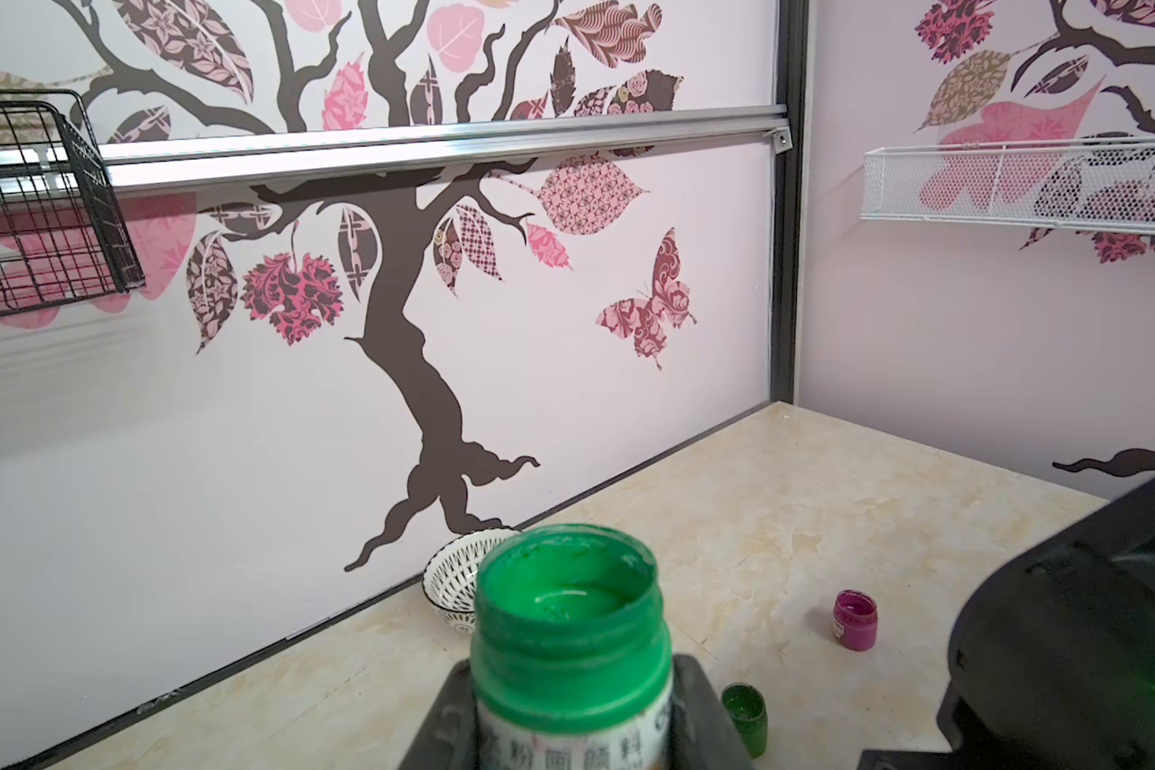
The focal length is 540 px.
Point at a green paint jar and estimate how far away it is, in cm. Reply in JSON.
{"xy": [573, 642], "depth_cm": 7.3}
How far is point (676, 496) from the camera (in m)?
0.69
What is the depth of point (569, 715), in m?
0.07
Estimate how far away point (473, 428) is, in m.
0.65
